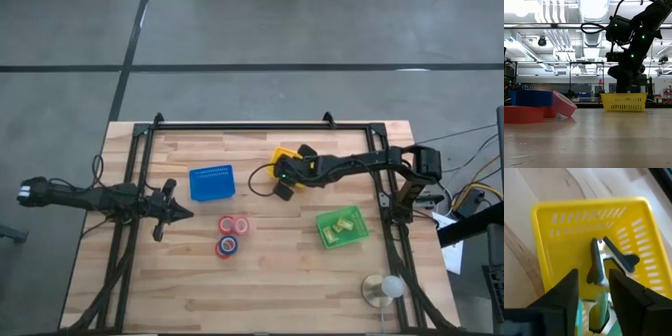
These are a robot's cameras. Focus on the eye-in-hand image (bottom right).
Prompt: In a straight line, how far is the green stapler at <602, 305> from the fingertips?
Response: 5.4cm.

